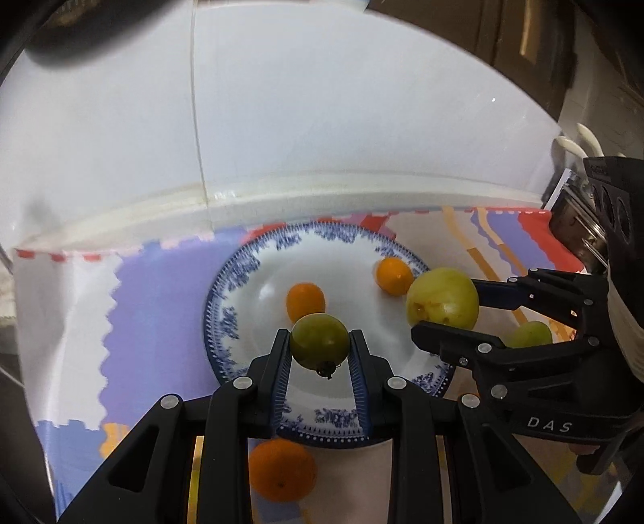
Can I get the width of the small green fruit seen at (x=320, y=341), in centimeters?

2.7 cm

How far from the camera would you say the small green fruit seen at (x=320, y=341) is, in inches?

4.0 in

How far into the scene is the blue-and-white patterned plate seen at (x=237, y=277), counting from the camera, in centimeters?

21.3 cm

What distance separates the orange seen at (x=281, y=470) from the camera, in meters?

0.100 m

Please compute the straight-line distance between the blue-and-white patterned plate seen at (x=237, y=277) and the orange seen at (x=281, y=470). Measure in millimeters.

160 mm

